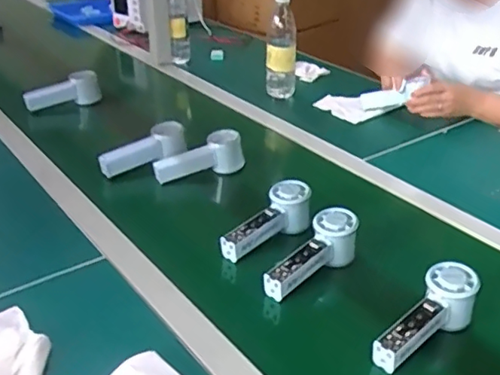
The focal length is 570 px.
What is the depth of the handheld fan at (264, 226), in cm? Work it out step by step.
Opposite edges: (219, 238), (310, 196)
Physical span ≈ 14.0 cm
Span in the image = √((310 − 219)² + (238 − 196)²) = 100 px
Depth = focal length × physical span ÷ span in the image = 570 × 14.0 ÷ 100 = 79.8 cm
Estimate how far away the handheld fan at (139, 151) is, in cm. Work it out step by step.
Opposite edges: (98, 163), (184, 132)
Physical span ≈ 15.6 cm
Span in the image = √((184 − 98)² + (163 − 132)²) = 91 px
Depth = focal length × physical span ÷ span in the image = 570 × 15.6 ÷ 91 = 97.7 cm
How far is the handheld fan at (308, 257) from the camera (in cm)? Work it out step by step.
Opposite edges: (354, 213), (277, 302)
Physical span ≈ 15.1 cm
Span in the image = √((354 − 277)² + (302 − 213)²) = 118 px
Depth = focal length × physical span ÷ span in the image = 570 × 15.1 ÷ 118 = 72.9 cm
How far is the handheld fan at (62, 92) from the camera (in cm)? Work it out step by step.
Opposite edges: (24, 103), (98, 84)
Physical span ≈ 16.5 cm
Span in the image = √((98 − 24)² + (103 − 84)²) = 76 px
Depth = focal length × physical span ÷ span in the image = 570 × 16.5 ÷ 76 = 123.8 cm
